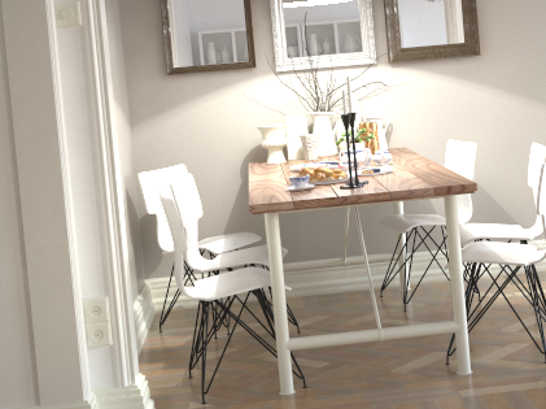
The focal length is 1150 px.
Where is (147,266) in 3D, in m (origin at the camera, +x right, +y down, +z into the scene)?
(-0.67, 0.33, 6.28)

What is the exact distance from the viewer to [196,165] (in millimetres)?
6225

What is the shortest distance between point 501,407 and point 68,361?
1493 mm

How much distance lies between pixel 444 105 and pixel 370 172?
56.9 inches

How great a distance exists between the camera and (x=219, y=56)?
615 cm

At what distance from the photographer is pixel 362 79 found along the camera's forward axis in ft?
20.3

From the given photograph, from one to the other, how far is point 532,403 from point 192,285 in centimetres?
235

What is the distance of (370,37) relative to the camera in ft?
20.1

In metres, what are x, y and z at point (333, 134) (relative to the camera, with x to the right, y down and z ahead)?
(0.33, -0.37, 6.12)

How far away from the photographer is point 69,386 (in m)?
4.03

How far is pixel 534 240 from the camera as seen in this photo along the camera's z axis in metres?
6.31

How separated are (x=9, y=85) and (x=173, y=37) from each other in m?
2.31

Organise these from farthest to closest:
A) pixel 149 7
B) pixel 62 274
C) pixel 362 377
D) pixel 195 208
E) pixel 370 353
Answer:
pixel 149 7, pixel 195 208, pixel 370 353, pixel 362 377, pixel 62 274

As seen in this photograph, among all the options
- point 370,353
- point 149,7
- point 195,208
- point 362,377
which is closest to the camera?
point 362,377

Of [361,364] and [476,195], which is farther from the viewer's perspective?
[476,195]

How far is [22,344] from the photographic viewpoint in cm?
402

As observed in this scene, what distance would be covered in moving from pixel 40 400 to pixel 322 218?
8.32ft

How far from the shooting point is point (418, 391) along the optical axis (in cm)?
431

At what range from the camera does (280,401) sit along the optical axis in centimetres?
438

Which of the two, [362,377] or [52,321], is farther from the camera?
[362,377]

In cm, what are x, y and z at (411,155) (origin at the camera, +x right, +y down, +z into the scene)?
(69, -25, 572)

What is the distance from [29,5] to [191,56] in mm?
2307

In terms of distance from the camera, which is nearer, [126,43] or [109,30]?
[109,30]
